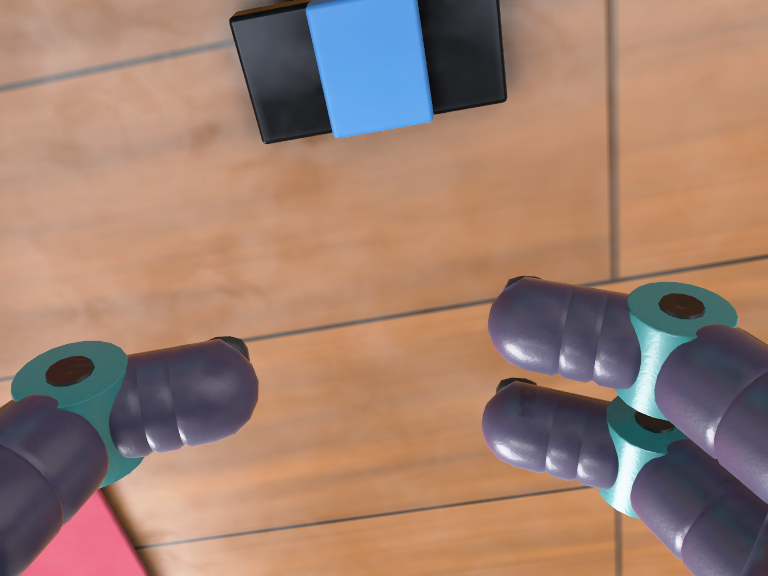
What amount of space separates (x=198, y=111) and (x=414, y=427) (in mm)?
200

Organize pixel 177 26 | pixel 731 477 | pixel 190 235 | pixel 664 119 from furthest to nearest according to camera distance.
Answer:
pixel 190 235, pixel 664 119, pixel 177 26, pixel 731 477

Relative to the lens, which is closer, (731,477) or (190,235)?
(731,477)

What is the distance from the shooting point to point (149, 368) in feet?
0.317

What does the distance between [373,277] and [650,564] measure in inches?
10.93

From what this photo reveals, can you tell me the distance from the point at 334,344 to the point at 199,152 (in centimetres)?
11.5

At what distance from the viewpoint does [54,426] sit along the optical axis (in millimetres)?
87

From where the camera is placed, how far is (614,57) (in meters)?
0.276

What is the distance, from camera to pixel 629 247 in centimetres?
32.1

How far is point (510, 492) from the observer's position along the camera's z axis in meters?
0.406

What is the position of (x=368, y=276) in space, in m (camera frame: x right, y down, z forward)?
(-0.007, -0.005, 0.328)

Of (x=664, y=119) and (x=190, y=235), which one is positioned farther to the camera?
(x=190, y=235)

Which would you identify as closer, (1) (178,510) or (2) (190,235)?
(2) (190,235)

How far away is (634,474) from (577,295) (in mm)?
27

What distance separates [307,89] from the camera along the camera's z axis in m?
0.268

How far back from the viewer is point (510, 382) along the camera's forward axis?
0.367ft

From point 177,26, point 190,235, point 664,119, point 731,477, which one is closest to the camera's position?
point 731,477

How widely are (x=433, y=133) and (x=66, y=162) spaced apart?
6.23 inches

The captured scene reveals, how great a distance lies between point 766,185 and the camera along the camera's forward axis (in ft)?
1.003

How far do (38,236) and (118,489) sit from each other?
6.50 inches

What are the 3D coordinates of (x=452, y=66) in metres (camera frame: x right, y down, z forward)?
(0.026, -0.085, 0.264)

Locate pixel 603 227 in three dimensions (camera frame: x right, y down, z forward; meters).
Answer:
(0.101, -0.028, 0.316)

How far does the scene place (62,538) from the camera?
412mm
